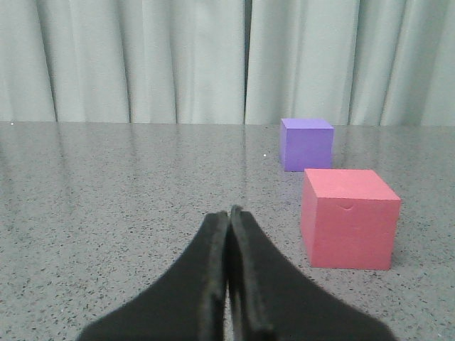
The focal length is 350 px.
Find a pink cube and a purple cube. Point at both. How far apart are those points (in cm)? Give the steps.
Pink cube: pixel (350, 206), depth ~ 25.3 cm
Purple cube: pixel (307, 138), depth ~ 45.3 cm
Gap in the image plane ~ 6.1 cm
Depth gap = 45.3 - 25.3 = 20.0 cm
Straight-line distance = sqrt(gap in the image plane**2 + depth gap**2) = sqrt(6.1**2 + 20.0**2) = 20.9 cm
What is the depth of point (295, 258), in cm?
28.2
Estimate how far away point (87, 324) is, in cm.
21.8
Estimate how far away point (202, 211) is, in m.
0.360
